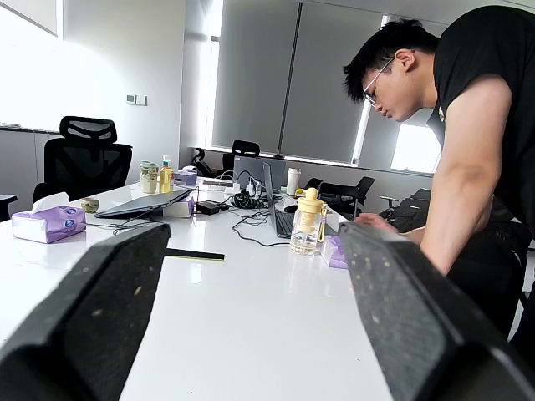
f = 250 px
What is the real-world size of the bottle located at (307, 220) at its longest (metres)? Answer: 0.185 m
is the bottle located at (307, 220) thinner than 0.1 m across Answer: yes
distance from the bottle located at (307, 220) to the tissue box located at (47, 225) (metres)? Answer: 0.624 m
What distance is the tissue box located at (47, 225) from the camera at (metres)? Answer: 0.573 m
